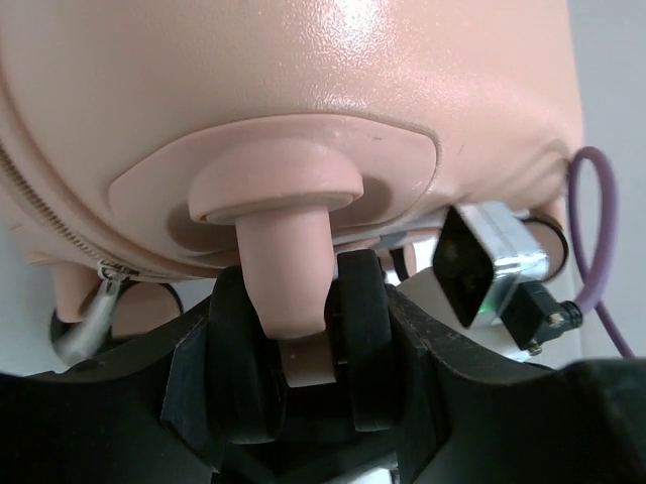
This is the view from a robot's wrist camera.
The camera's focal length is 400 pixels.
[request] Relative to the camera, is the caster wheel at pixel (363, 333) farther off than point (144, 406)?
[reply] Yes.
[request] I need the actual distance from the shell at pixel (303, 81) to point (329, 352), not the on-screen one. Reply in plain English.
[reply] Roughly 6.7 centimeters.
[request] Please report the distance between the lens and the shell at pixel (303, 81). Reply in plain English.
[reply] Somewhere near 8.4 centimeters.
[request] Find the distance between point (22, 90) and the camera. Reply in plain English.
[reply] Point (22, 90) sits about 8.9 centimeters away.
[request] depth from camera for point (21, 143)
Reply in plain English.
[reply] 9.6 centimeters or so.
